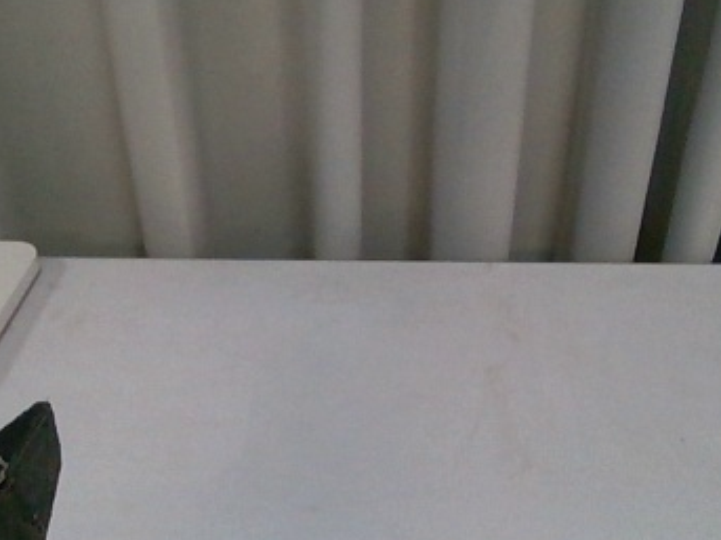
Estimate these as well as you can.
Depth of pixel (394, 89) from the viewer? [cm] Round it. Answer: Around 59 centimetres.
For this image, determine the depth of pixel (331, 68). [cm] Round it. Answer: Looks like 56 centimetres.
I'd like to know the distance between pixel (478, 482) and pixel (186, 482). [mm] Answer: I'd say 144 millimetres.
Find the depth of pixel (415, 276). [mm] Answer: Somewhere near 577 millimetres.
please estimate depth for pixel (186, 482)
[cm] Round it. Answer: Approximately 42 centimetres.
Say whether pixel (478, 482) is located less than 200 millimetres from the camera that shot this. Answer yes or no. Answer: no
